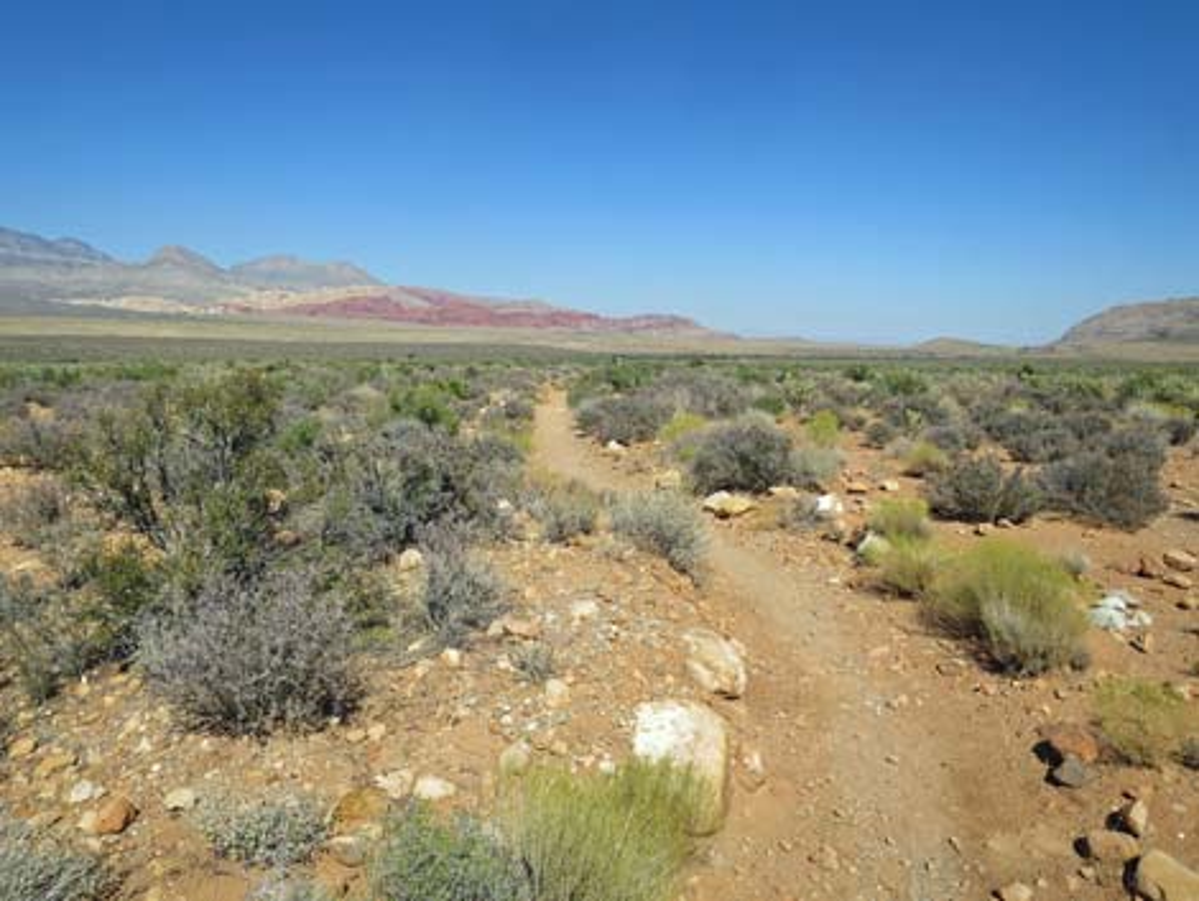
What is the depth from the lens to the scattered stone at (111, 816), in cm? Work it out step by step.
Opposite edges: (93, 816), (136, 816)
Real span across the view ≈ 19.0 cm
Span in pixels = 136 - 93 = 43 px
Focal length ≈ 660 px
Depth = focal length · real span / span in pixels = 660 · 19.0 / 43 = 291.6 cm
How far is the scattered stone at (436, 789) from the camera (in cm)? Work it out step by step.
Opposite edges: (413, 786), (455, 791)
Real span across the view ≈ 20.7 cm
Span in pixels = √((455 - 413)² + (791 - 786)²) = 42 px
Depth = focal length · real span / span in pixels = 660 · 20.7 / 42 = 325.3 cm
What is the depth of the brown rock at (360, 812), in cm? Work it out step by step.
Opposite edges: (331, 823), (389, 800)
Real span across the view ≈ 28.5 cm
Span in pixels = √((389 - 331)² + (823 - 800)²) = 62 px
Depth = focal length · real span / span in pixels = 660 · 28.5 / 62 = 303.4 cm
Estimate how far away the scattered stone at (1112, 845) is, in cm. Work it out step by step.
Opposite edges: (1085, 846), (1141, 846)
Real span across the view ≈ 27.1 cm
Span in pixels = 1141 - 1085 = 56 px
Depth = focal length · real span / span in pixels = 660 · 27.1 / 56 = 319.4 cm
